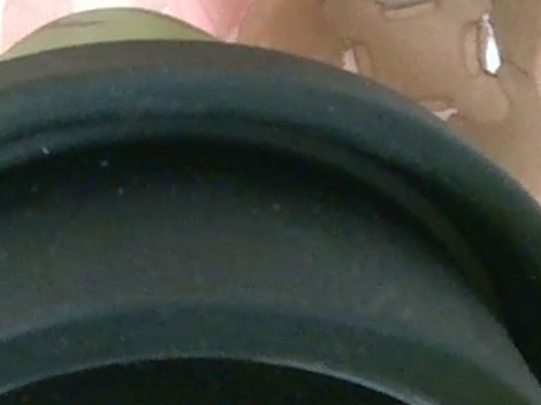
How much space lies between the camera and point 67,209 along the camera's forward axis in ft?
0.18

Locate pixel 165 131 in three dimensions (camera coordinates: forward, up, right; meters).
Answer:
(0.058, 0.006, -0.008)

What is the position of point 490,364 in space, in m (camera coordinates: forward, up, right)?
(0.058, -0.012, 0.016)

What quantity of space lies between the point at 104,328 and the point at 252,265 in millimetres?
11

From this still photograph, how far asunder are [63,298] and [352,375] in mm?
21

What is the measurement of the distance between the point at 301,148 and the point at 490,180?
0.052ft

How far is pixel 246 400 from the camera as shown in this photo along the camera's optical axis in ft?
0.19

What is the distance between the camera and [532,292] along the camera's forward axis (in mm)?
70

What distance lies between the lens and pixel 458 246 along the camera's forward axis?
0.07 meters

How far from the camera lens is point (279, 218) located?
0.06 metres

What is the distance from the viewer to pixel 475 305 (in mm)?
65

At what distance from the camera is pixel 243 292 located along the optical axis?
0.05m

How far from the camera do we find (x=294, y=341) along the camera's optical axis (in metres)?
0.05

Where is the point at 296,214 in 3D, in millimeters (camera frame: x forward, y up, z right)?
(58, -1, 2)

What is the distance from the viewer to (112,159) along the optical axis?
5.9 cm
